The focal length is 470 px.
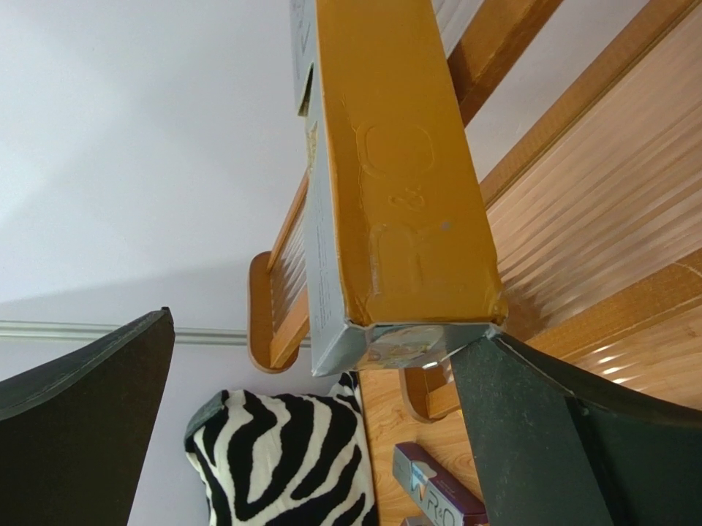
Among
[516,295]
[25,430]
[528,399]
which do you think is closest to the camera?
[25,430]

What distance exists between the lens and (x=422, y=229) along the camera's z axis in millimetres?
114

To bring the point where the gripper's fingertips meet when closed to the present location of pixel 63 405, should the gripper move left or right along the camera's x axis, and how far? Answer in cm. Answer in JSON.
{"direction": "left", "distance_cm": 3.7}

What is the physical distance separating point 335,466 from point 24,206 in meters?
0.668

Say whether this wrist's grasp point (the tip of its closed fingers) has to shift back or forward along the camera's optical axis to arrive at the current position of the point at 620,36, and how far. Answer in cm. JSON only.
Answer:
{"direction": "forward", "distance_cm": 11.3}

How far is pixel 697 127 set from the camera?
0.367m

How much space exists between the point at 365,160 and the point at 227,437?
89.9cm

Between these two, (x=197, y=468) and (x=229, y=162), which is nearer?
(x=229, y=162)

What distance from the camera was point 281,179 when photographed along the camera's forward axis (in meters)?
0.584

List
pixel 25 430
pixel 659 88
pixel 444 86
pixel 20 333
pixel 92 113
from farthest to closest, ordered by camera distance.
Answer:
pixel 20 333 → pixel 92 113 → pixel 659 88 → pixel 444 86 → pixel 25 430

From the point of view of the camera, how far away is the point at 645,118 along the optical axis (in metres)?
0.408

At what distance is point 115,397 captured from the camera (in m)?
0.101

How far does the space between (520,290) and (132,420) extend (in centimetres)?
48.4

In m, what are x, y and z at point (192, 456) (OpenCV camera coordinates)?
(-0.324, 0.397, 0.937)

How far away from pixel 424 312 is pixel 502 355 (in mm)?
20

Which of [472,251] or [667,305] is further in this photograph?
[667,305]

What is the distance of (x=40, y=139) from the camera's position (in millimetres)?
480

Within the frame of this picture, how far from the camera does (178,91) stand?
447 mm

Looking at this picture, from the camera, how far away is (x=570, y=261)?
0.474 metres

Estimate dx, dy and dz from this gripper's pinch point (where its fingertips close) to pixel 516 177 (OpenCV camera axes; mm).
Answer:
(125, -75, 181)

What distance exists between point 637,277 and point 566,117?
18.9 cm

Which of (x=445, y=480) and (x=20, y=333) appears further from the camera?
(x=20, y=333)

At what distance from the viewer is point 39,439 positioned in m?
0.072

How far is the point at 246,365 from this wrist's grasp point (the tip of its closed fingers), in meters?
0.985

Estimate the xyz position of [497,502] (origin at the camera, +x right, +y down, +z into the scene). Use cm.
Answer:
(3.3, 5.5, 11.1)

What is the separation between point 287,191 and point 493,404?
20.78 inches

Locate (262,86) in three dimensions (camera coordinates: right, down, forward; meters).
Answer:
(-0.087, -0.173, 0.453)
